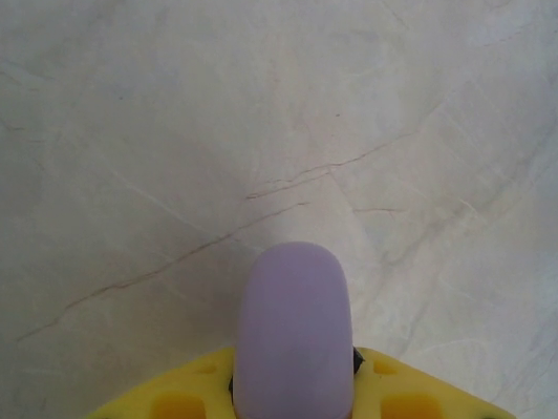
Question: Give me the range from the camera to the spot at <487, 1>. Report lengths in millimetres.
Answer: Looking through the camera, the spot at <487, 1> is about 164 mm away.

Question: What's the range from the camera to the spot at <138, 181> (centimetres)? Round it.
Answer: From where the picture was taken, the spot at <138, 181> is about 9 cm away.

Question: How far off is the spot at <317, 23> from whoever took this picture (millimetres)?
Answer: The depth of the spot at <317, 23> is 113 mm.

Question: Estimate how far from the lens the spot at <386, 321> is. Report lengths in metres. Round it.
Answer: Along the camera's viewing axis, the spot at <386, 321> is 0.14 m out.

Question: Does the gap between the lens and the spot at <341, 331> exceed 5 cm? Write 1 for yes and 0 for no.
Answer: 1

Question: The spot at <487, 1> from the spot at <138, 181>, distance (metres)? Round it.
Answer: From the spot at <487, 1> to the spot at <138, 181> it is 0.16 m.

